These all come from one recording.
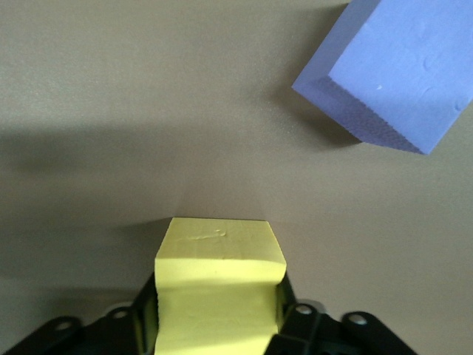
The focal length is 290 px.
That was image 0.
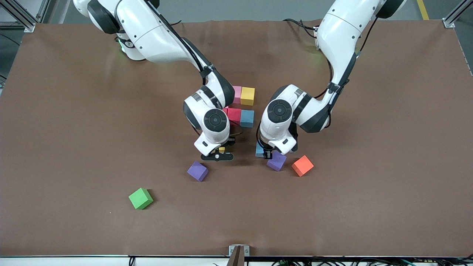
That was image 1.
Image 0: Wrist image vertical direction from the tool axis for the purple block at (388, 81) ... up
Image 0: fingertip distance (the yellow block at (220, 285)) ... 3.1 centimetres
